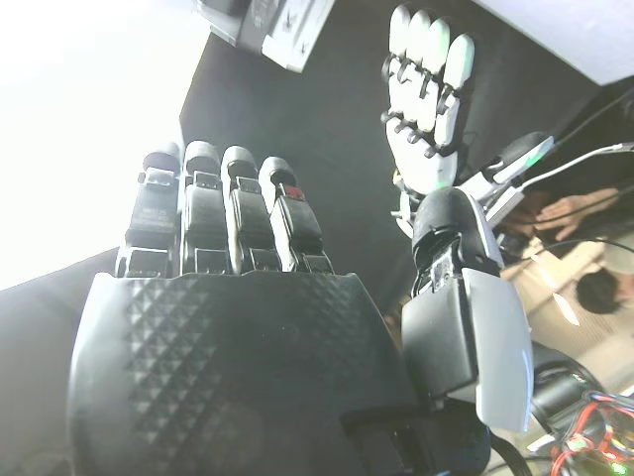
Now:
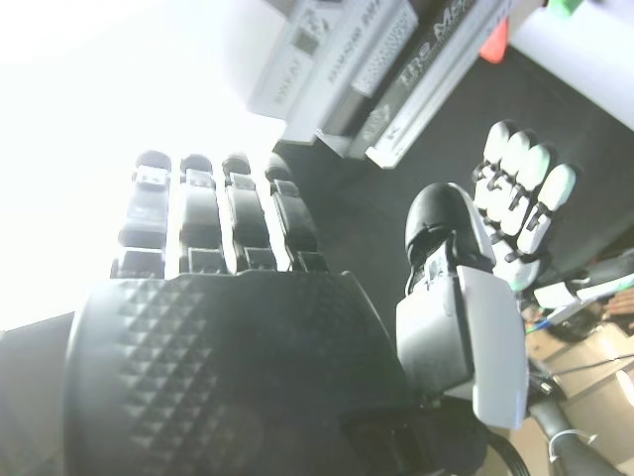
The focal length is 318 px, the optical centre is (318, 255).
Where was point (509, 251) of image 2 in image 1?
[428, 146]
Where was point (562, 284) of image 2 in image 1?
[479, 174]
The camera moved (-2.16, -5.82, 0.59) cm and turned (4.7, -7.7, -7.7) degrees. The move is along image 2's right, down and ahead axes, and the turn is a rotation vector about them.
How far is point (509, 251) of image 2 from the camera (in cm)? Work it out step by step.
Match in image 1: (428, 146)
Lens distortion: small
Without the rotation = (428, 146) rotated by (-4.7, 7.7, 7.7) degrees = (488, 188)
Parallax in y = 188 - 251 = -63 px
Pixels from centre = 188 - 255 = -67 px
Depth = (focal length * move down - pixels from centre * move ahead) / parallax = (318 * (-5.82) - (-67) * 0.59) / (-63) = (-1850.76 - (-39.53)) / (-63) = -1811.23 / (-63) = 28.7 cm
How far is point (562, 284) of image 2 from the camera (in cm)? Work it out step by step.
Match in image 1: (479, 174)
Lens distortion: too large to triangulate
Depth ~ 28.2 cm
